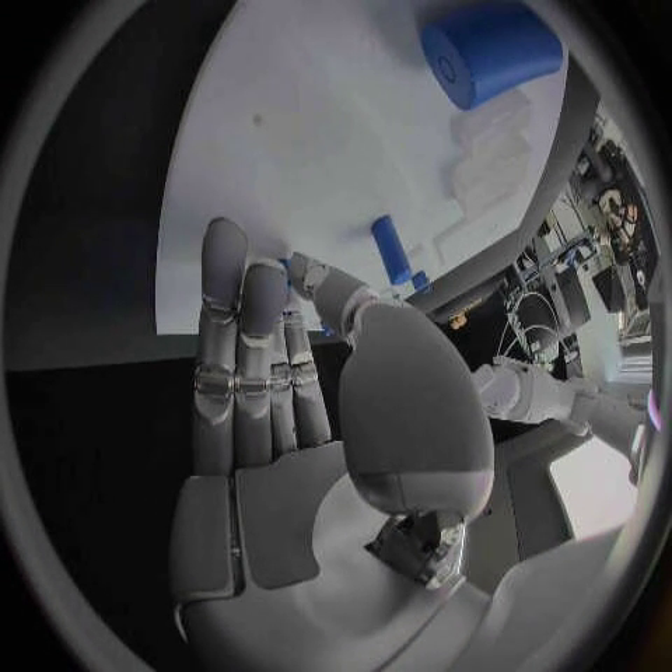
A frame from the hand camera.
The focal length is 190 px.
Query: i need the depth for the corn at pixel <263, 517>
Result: I can't find the corn in this picture.
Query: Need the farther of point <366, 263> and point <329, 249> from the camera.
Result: point <366, 263>
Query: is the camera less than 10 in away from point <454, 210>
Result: yes
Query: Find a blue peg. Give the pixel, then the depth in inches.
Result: <392, 251>, 4.5 in
